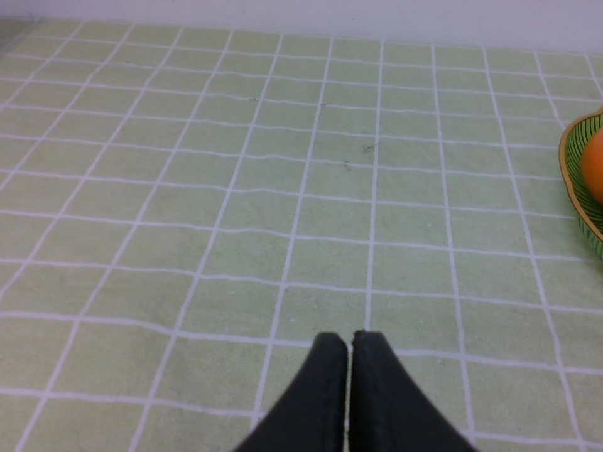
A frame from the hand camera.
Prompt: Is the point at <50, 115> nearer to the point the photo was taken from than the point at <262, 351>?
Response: no

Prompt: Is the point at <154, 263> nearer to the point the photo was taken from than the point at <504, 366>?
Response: no

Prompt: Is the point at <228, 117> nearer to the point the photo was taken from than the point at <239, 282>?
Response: no

